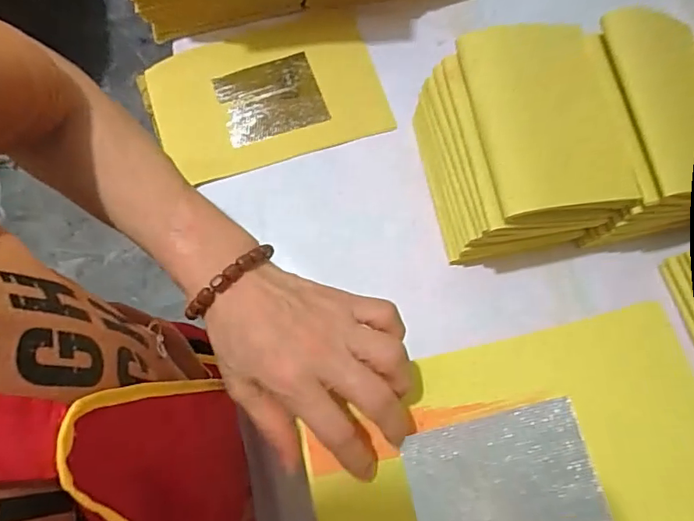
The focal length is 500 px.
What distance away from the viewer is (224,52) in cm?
54.5

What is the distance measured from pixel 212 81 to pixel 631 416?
0.482 meters

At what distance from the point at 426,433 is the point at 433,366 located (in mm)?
39

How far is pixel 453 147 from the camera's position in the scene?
441 mm

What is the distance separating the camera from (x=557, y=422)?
294 mm

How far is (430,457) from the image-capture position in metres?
0.288

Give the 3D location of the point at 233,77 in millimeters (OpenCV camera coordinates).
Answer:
(-120, -194, 536)

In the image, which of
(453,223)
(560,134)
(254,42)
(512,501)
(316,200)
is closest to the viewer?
(512,501)

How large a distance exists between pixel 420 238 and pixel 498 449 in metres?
0.229

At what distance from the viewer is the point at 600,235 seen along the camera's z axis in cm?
43.8

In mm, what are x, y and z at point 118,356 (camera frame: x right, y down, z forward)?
(-94, 40, 207)

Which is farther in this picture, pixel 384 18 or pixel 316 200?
pixel 384 18

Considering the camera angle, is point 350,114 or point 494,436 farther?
point 350,114

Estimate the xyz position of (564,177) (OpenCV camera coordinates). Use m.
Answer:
(0.164, -0.063, 0.380)

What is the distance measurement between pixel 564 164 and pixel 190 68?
392mm

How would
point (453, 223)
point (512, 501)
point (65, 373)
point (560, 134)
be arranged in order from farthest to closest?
point (453, 223) → point (560, 134) → point (512, 501) → point (65, 373)

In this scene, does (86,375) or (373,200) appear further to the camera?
(373,200)

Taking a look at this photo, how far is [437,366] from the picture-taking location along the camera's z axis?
1.005 feet

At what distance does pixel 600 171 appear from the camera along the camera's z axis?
14.98 inches

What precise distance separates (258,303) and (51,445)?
12.2cm

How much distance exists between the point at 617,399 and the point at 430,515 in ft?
0.427

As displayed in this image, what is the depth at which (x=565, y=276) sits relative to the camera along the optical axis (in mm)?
463

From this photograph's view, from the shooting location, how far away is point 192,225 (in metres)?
0.293
